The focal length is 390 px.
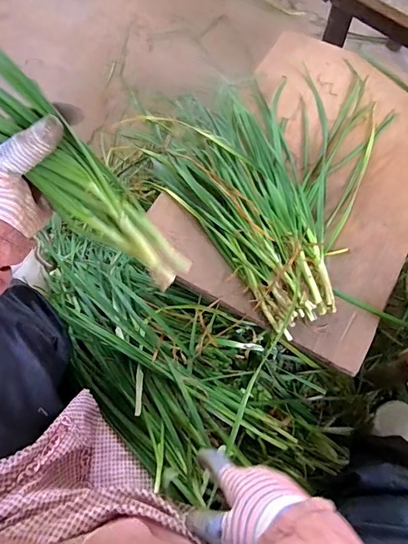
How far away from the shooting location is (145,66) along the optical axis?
1.18 m

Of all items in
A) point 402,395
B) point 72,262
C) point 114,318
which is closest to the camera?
point 114,318

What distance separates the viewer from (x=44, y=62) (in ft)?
3.78

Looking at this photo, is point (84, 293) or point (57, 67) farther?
point (57, 67)

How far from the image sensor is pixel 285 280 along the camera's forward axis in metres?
0.50

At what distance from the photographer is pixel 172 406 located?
0.51 metres

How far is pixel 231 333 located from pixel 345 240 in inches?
8.53

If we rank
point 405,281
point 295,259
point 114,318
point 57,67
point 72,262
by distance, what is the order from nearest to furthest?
point 295,259 → point 114,318 → point 72,262 → point 405,281 → point 57,67

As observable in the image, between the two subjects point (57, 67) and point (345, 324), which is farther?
point (57, 67)

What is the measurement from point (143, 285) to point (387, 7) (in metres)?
0.65

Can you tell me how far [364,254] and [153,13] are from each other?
1.17 metres

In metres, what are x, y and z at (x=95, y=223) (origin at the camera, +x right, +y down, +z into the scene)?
(-0.087, -0.038, 0.306)

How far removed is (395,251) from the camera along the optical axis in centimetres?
56.4

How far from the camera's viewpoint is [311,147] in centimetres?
63.3

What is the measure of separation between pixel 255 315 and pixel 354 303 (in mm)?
129

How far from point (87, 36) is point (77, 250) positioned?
862 mm

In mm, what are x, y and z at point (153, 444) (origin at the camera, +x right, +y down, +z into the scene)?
(-64, 213, 492)

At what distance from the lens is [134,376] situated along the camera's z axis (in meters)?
0.52

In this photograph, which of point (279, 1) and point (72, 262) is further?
point (279, 1)

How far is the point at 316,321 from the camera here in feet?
1.70

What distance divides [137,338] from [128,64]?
975 millimetres

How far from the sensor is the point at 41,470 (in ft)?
1.31

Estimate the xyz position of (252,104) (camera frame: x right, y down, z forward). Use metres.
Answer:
(0.078, -0.279, 0.653)
